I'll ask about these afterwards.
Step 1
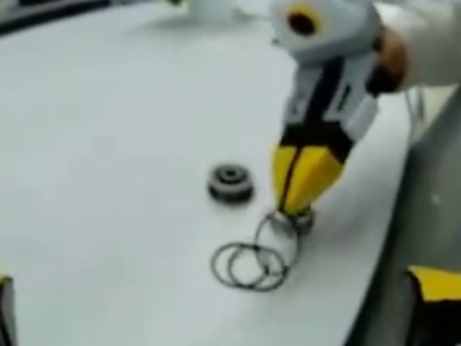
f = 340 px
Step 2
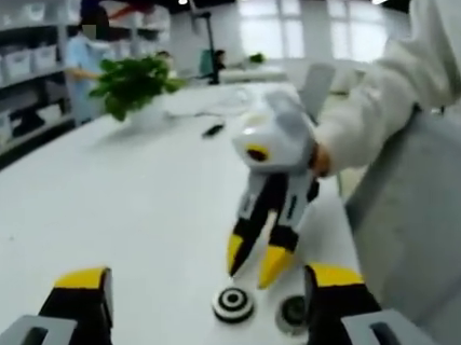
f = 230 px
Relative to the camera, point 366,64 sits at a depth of four hundred five centimetres.
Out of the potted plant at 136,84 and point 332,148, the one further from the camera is the potted plant at 136,84.
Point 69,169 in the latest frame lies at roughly fifty-seven centimetres from the camera.
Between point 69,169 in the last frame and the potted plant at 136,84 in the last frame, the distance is thirty-seven centimetres.
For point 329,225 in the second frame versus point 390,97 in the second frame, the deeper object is point 329,225 in the second frame.
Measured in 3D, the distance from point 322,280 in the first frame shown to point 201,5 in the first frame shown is eighty-seven centimetres.
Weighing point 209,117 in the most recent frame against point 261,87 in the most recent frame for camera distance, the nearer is point 209,117 in the most recent frame.
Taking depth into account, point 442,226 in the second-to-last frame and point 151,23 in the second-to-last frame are ninety-eight centimetres apart.
